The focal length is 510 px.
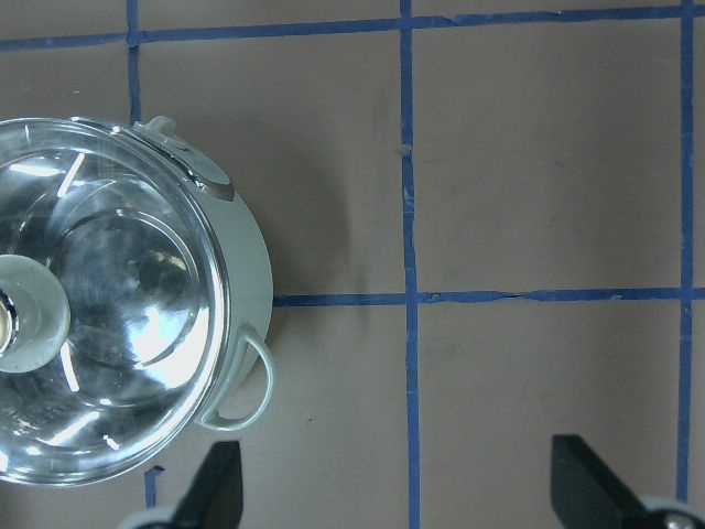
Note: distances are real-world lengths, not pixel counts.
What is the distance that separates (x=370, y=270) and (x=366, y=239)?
1.09 inches

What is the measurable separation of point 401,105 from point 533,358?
250mm

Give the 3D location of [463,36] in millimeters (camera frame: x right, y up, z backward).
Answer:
(89, 192, -436)

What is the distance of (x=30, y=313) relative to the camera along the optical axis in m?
0.284

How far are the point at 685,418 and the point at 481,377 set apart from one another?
7.08 inches

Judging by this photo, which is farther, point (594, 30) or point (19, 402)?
point (594, 30)

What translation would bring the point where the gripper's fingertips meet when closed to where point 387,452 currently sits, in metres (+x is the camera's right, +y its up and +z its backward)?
(0.015, -0.113, -0.300)

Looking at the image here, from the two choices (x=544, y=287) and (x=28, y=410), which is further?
(x=544, y=287)

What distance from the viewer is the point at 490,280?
44.6 cm

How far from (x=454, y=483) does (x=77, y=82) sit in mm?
496

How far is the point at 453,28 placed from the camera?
1.429 feet

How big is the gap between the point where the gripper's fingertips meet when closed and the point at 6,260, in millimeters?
264

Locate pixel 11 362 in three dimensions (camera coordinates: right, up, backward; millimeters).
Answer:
(-199, -58, -289)

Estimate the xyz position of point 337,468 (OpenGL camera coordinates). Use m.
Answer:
(-0.020, -0.189, -0.464)

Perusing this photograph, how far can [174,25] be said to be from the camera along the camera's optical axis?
449 millimetres

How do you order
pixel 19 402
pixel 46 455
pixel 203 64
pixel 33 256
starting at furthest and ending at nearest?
pixel 203 64, pixel 33 256, pixel 19 402, pixel 46 455

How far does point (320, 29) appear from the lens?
0.442 metres

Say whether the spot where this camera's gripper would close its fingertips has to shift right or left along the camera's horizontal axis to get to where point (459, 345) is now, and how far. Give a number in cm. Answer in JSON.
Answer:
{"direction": "right", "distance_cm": 7.8}

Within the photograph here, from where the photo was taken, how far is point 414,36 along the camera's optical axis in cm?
43.8

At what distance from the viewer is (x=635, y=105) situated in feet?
1.412

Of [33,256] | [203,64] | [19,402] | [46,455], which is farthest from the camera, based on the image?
[203,64]

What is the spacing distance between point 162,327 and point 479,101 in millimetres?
329

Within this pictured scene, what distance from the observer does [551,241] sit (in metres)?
0.441

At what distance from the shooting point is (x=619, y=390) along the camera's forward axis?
44.4cm

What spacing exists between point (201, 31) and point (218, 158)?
0.112 metres

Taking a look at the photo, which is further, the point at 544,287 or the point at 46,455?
the point at 544,287

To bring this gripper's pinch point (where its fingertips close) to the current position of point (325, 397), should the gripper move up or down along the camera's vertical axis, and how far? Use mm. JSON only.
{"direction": "down", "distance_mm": 63}
